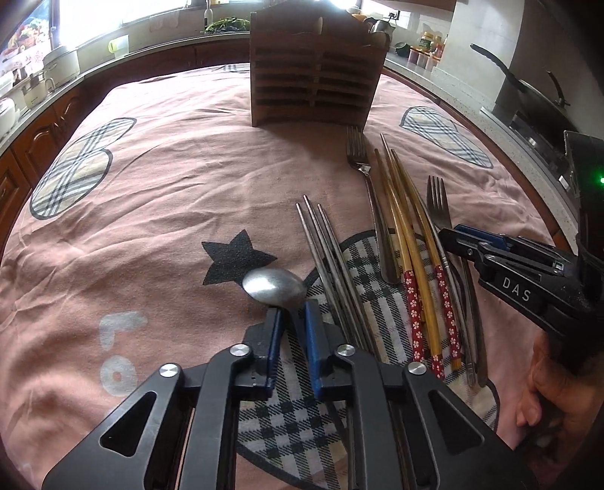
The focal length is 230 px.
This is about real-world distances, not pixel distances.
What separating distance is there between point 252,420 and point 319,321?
62 millimetres

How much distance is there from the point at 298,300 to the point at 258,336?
35 mm

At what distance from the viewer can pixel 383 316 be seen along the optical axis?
12.9 centimetres

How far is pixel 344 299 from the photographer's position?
0.432ft

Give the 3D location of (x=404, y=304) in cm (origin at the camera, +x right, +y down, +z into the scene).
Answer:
(7.3, 3.7, 13.5)

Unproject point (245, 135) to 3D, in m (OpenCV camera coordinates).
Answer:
(-0.047, -0.118, 0.222)

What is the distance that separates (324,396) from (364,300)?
78 millimetres

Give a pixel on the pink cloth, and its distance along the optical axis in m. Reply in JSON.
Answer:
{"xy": [170, 181], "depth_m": 0.172}

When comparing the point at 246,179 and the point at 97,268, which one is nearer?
the point at 97,268

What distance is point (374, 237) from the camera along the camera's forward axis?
0.162 m

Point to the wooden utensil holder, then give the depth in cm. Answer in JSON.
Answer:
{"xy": [315, 72], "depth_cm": 19.8}

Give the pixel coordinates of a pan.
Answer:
(529, 91)

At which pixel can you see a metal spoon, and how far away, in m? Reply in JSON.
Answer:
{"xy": [275, 285], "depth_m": 0.120}

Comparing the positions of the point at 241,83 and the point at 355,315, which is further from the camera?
the point at 241,83

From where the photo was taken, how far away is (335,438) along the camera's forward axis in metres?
0.087

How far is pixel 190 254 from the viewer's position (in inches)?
5.36

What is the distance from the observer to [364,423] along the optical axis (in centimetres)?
4.6

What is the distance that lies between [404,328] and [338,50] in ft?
0.866

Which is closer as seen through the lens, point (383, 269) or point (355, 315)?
point (355, 315)

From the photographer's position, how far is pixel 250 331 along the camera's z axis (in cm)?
9.5

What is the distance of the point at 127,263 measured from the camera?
0.125 m
